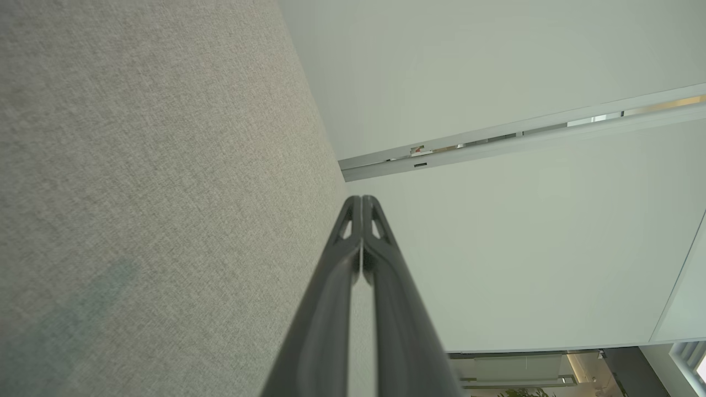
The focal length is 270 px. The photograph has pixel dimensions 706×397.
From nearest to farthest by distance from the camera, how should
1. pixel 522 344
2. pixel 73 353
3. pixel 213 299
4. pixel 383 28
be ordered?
pixel 73 353
pixel 213 299
pixel 383 28
pixel 522 344

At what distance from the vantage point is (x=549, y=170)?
693 mm

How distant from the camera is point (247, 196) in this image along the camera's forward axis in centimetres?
21.9

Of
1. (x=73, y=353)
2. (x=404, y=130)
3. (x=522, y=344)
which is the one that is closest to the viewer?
(x=73, y=353)

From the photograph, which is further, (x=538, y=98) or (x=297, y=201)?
(x=538, y=98)

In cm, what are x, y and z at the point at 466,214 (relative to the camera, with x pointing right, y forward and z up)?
(34.2, 81.4, -7.9)

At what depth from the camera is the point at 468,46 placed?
597 mm

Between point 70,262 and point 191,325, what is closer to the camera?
point 70,262

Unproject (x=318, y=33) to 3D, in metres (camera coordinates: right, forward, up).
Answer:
(-0.084, 0.621, 0.361)

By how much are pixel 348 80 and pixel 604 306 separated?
1.100 metres

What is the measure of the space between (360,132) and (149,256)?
63.0cm

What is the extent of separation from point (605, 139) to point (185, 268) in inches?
35.01

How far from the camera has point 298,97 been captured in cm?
34.9

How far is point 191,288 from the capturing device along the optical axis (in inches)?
6.31

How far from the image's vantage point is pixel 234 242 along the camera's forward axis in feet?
0.645

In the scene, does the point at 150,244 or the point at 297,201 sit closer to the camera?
the point at 150,244

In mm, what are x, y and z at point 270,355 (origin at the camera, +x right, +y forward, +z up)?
(-68, 211, -135)

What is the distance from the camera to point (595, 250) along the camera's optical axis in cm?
77.4

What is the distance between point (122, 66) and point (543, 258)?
1.016 metres

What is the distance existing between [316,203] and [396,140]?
1.473 feet

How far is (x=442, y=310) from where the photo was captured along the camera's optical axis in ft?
3.395

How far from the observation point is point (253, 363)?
7.67 inches

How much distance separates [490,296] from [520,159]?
503 mm
